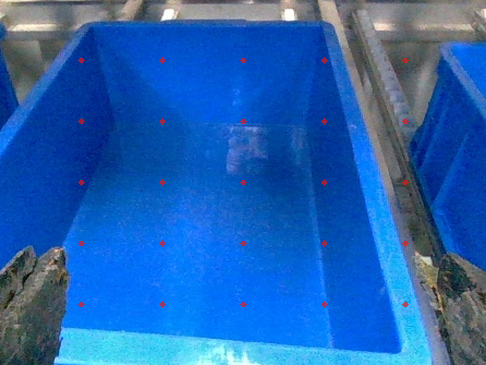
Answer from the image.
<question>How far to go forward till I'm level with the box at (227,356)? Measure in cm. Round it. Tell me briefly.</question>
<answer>About 8 cm, forward only.</answer>
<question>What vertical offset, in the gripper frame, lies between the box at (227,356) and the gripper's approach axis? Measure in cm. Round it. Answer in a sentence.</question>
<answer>Move 14 cm down.</answer>
